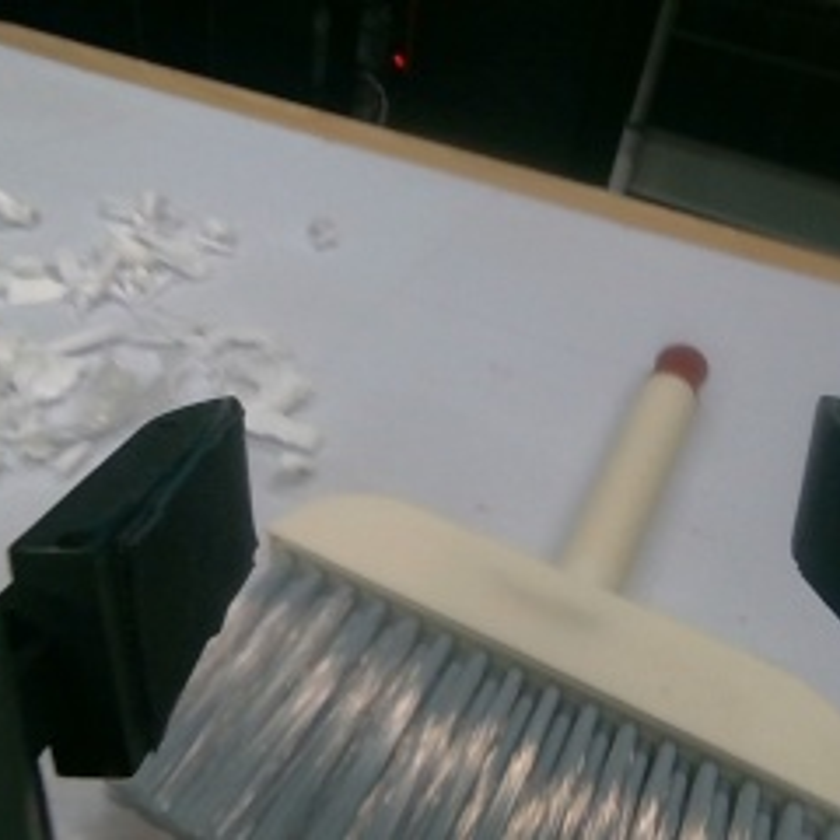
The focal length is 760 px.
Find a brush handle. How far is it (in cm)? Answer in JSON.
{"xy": [603, 547], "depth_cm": 23.9}
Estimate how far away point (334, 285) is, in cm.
35.2
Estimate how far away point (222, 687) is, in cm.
18.1
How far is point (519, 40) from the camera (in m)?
1.732
